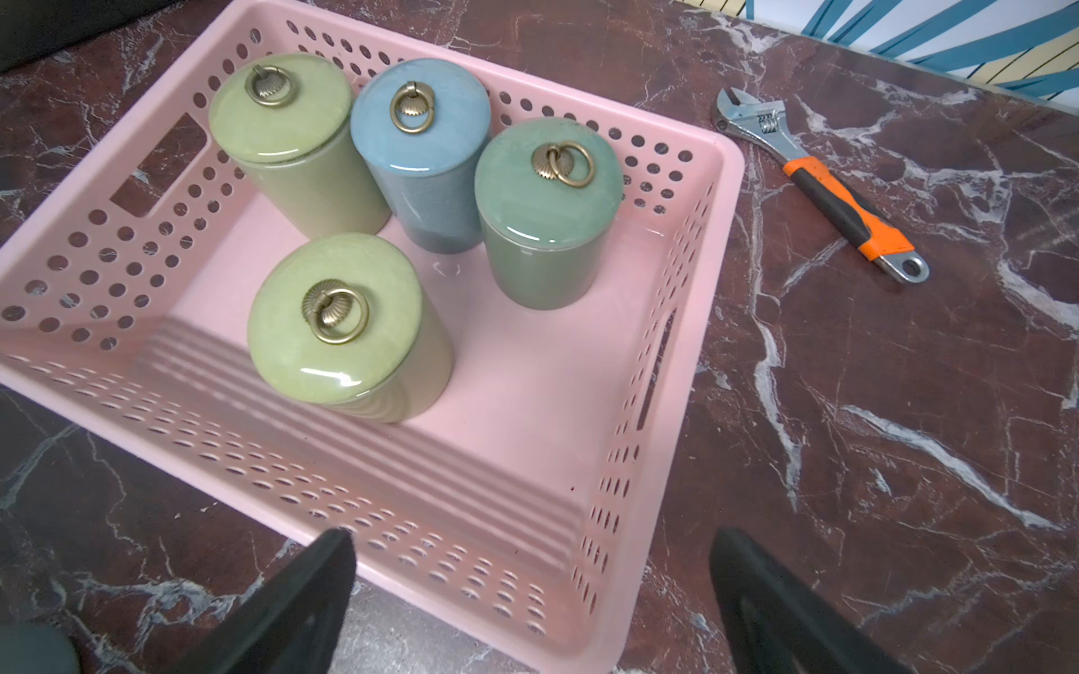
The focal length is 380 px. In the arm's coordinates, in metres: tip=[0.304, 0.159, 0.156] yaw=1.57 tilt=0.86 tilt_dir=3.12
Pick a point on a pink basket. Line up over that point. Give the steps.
Pink basket: pixel (725, 174)
Spot straight below the gripper: (525, 521)
Offset right in the image ≈ 0.105 m
Offset up in the image ≈ 0.165 m
Image right, in the arm's axes = (cos(yaw), sin(yaw)) = (cos(1.57), sin(1.57)) = (0.001, 1.000)
Image up, in the arm's axes = (-sin(yaw), cos(yaw)) = (-1.000, 0.001)
Move = offset right × image right + offset up × image up = 0.105 × (0.001, 1.000) + 0.165 × (-1.000, 0.001) = (-0.165, 0.105) m
New position = tip + move = (0.304, 0.159) + (-0.165, 0.105) = (0.139, 0.264) m
Distance to move = √((-0.165)² + 0.105²) = 0.196 m
Already lined up (within 0.02 m)? 0.196 ≥ 0.02, so no
